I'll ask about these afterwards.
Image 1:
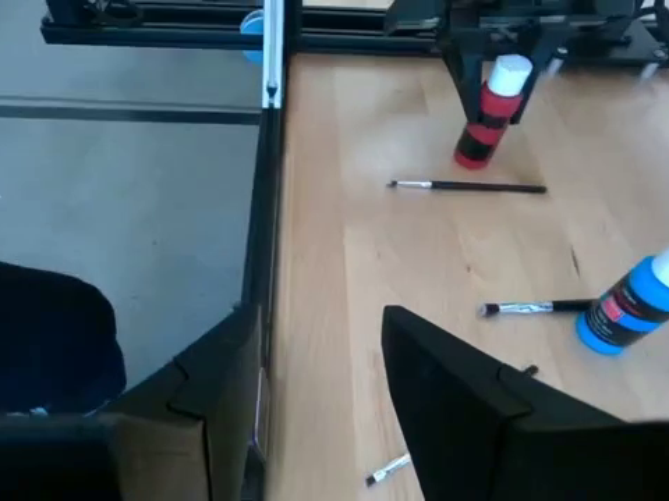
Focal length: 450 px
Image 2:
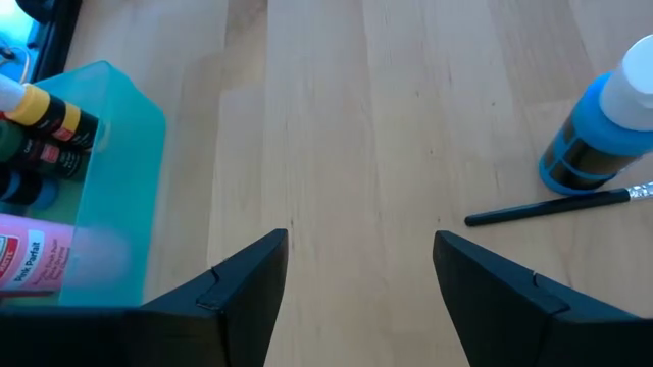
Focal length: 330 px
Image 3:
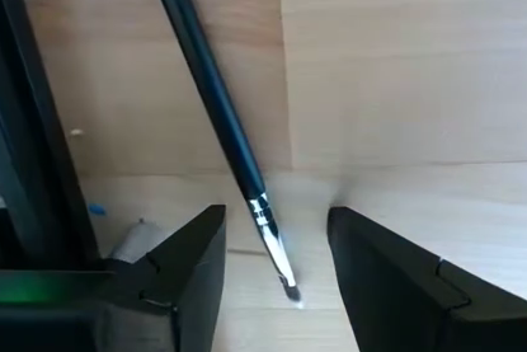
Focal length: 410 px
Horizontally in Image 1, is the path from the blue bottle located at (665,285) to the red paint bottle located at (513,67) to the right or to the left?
left
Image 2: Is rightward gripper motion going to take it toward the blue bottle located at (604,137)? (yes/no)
yes
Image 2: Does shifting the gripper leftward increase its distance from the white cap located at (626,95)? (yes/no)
yes
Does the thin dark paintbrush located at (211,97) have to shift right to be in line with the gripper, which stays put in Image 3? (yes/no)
yes
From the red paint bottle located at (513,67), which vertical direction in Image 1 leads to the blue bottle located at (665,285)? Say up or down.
down
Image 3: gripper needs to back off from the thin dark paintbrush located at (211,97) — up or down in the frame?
down
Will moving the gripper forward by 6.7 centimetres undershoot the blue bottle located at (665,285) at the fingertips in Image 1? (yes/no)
yes
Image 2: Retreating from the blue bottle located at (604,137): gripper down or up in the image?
down
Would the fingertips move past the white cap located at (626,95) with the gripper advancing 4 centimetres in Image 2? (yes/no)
yes
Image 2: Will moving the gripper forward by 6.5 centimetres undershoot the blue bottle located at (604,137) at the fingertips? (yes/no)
no
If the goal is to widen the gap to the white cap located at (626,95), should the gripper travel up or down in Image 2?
down
